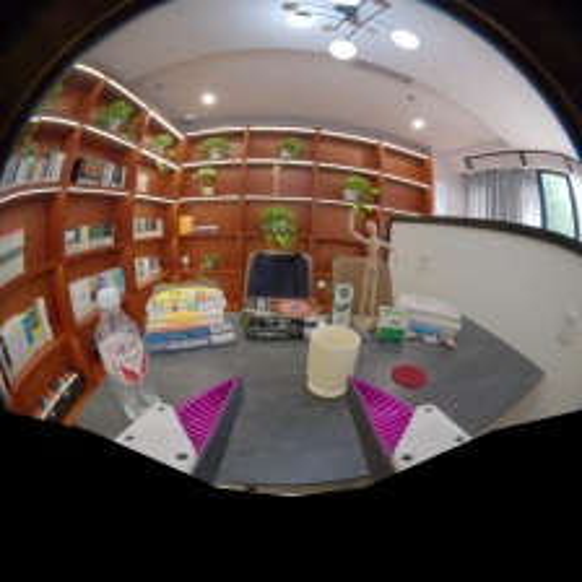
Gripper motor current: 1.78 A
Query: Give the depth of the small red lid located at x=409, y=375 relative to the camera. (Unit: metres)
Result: It's 0.433 metres away.
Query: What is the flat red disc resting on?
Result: The red disc is resting on the grey table.
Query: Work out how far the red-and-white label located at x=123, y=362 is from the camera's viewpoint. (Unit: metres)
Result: It's roughly 0.208 metres from the lens.
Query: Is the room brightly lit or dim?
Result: Brightly lit
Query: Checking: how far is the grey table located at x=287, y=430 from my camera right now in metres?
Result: Close to 0.305 metres.
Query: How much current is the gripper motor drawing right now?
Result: The gripper motor is drawing 1.78 A.
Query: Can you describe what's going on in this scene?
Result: A gripper with two magenta-lined fingers is reaching over a dark grey table that holds a plastic bottle, a pale cup, stacks of books and a wooden mannequin figure. Behind the table, wooden shelves with books and green plants line the walls. A white partition stands on the right, with a curtain and window beyond it.
